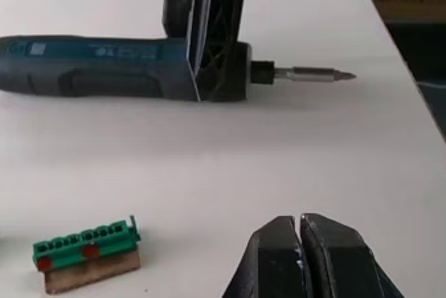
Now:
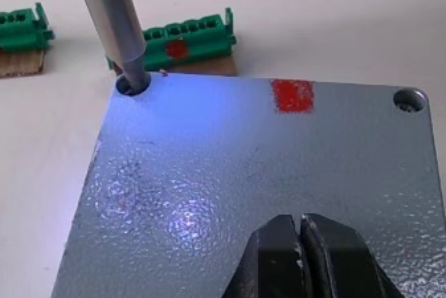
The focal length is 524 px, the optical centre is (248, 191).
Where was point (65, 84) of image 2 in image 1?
[0, 279]
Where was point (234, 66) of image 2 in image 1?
[139, 259]
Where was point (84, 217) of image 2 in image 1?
out of view
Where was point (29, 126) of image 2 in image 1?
out of view
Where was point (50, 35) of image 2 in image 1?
out of view
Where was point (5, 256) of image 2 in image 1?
out of view
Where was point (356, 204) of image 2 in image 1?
out of view
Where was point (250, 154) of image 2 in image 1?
out of view
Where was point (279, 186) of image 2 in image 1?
out of view
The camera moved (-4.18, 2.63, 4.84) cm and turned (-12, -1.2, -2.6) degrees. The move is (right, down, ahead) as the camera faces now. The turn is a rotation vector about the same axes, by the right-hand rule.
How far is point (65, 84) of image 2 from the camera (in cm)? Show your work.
In image 1: (0, 279)
Lens distortion: small
Corrected for the turn = (0, 279) rotated by (12, 1.2, 2.6) degrees = (15, 157)
Shift in y = 157 - 84 = 73 px
Pixels from centre = 157 - 191 = -34 px
Depth = (focal length * move down - pixels from centre * move ahead) / shift = (524 * 2.63 - (-34) * 4.84) / 73 = (1378.12 - (-164.56)) / 73 = 1542.68 / 73 = 21.1 cm
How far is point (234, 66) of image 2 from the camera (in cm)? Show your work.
In image 1: (139, 259)
Lens distortion: small
Corrected for the turn = (139, 259) rotated by (12, 1.2, 2.6) degrees = (150, 144)
Shift in x = 150 - 234 = -84 px
Pixels from centre = 150 - 248 = -98 px
Depth = (focal length * move right - pixels from centre * move ahead) / shift = (524 * (-4.18) - (-98) * 4.84) / (-84) = (-2190.32 - (-474.32)) / (-84) = -1716 / (-84) = 20.4 cm
